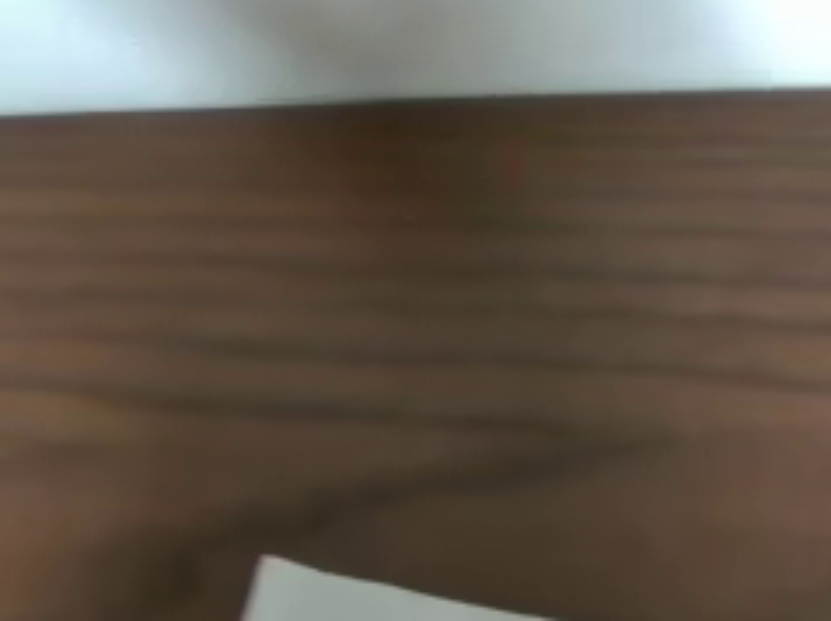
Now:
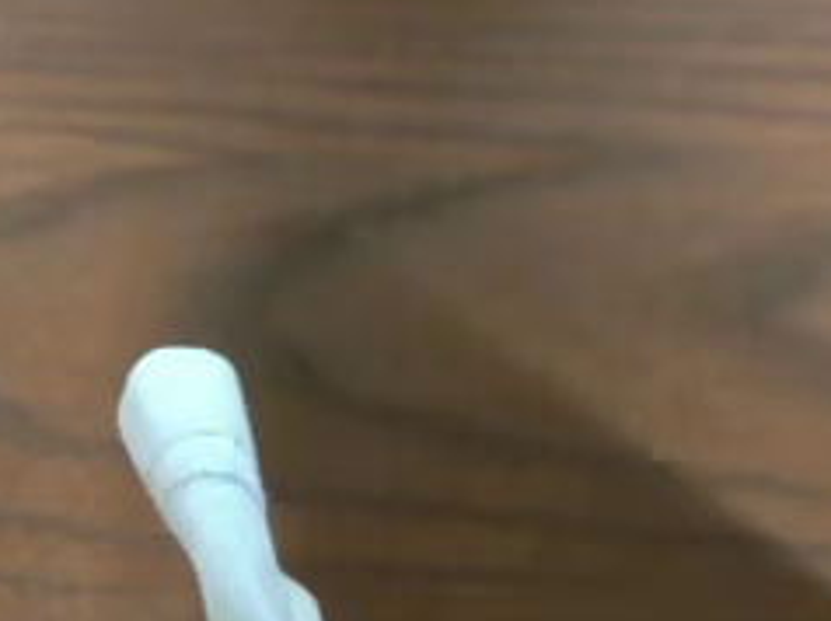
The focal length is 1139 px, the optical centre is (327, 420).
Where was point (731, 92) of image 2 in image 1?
[751, 354]
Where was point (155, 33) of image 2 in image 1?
out of view
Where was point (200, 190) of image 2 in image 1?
out of view
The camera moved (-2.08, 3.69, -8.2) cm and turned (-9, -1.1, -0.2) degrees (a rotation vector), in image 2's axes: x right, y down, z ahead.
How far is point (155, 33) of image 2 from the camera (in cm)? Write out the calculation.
Same point in image 1: out of view, so can't triangulate
Depth ≈ 26.8 cm
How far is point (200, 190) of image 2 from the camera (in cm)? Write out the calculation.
Same point in image 1: out of view, so can't triangulate
Depth ≈ 25.9 cm
